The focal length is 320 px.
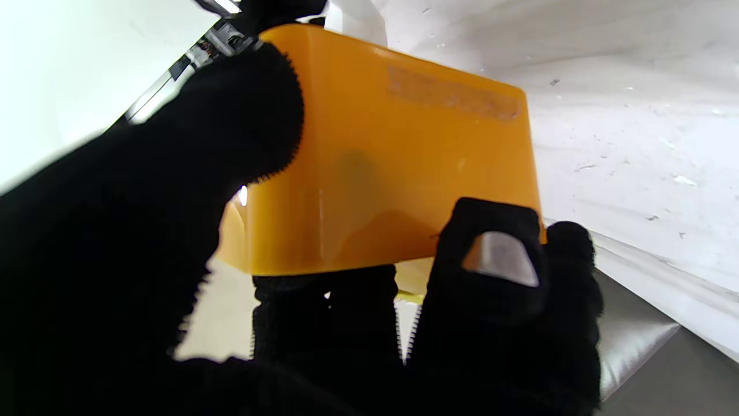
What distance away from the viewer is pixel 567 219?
0.403 meters

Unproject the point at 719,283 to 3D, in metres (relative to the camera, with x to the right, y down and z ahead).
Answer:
(0.318, 0.063, 0.277)

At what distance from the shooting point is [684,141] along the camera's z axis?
20.1 centimetres

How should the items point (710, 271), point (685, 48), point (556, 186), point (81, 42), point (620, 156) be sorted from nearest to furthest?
point (685, 48)
point (620, 156)
point (710, 271)
point (556, 186)
point (81, 42)

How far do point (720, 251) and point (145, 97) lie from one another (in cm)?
131.3

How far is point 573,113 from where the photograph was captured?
0.842 ft

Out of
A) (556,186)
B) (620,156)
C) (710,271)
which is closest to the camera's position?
(620,156)

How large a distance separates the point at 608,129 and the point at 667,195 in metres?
0.073

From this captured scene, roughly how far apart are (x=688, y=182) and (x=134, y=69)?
49.82 inches

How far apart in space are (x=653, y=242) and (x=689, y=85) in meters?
0.193

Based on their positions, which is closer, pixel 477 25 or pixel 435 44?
pixel 477 25

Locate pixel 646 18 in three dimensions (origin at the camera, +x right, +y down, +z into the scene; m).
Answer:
(0.148, -0.103, 0.163)

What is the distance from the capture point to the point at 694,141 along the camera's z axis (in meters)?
0.195

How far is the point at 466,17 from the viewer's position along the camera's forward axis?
0.863 feet

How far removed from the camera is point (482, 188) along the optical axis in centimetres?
12.5

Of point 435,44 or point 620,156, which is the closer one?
point 620,156

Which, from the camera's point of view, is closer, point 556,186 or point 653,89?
point 653,89

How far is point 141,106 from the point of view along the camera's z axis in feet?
3.310

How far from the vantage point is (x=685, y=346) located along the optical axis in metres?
0.386

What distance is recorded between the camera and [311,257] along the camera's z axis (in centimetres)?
9.1

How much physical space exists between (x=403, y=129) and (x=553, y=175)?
1.025 feet

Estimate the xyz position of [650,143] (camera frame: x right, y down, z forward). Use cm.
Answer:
(20.2, -5.0, 22.1)

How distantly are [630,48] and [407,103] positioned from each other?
169 millimetres
